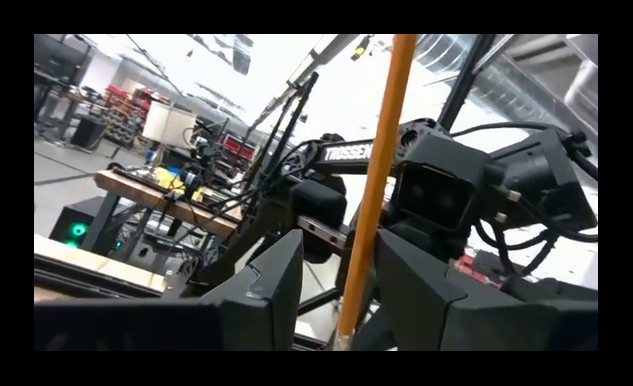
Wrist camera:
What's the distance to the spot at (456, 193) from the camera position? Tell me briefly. Estimated at 16 centimeters.
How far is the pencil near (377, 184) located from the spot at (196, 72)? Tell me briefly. Just about 538 centimeters.
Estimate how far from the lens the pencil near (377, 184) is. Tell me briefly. Its depth is about 9 centimeters.
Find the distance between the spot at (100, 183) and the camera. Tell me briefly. About 139 centimeters from the camera.
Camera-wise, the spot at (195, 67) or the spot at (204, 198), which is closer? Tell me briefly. The spot at (204, 198).
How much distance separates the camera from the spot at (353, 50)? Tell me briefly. 334 centimeters from the camera.
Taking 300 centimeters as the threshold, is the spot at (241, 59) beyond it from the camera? yes
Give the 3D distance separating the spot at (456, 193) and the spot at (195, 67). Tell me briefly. It comes to 536 centimeters.
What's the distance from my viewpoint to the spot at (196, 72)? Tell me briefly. Approximately 466 centimeters.
